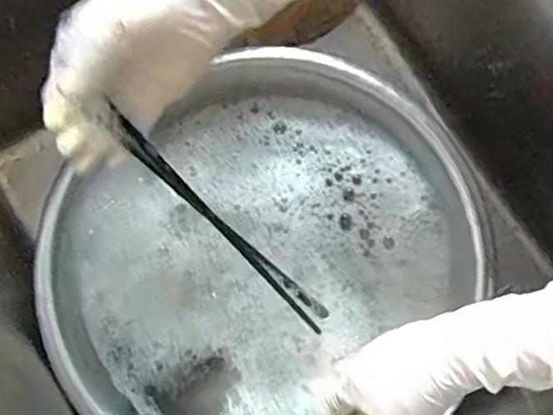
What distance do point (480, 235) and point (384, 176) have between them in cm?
10.3

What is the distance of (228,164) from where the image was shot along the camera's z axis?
1.920ft

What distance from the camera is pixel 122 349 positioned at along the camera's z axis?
21.68 inches

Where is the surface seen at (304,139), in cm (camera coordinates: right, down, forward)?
(2.6, -6.5, 58.4)

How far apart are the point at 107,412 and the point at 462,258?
0.345 m

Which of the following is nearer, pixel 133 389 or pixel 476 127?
pixel 133 389

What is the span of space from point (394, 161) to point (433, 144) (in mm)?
40

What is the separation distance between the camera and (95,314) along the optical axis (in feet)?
1.801

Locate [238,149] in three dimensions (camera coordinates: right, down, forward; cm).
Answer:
(-3.7, -5.6, 58.7)

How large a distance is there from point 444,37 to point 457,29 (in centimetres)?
1.5

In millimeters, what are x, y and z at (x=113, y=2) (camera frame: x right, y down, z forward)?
(-97, -122, 364)

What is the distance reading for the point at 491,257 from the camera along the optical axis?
55.4 cm

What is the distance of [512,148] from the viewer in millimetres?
620

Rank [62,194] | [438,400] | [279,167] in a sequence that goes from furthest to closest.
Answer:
[279,167], [62,194], [438,400]

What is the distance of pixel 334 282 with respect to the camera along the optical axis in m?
0.561

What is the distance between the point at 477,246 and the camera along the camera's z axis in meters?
0.554

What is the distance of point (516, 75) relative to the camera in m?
0.610

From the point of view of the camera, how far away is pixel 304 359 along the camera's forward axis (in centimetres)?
54.6

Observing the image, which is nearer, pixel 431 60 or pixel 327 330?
pixel 327 330

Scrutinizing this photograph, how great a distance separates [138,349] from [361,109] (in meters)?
0.306

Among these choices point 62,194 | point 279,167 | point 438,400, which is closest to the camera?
point 438,400

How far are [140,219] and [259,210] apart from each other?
11.1 centimetres

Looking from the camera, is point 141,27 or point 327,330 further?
point 327,330
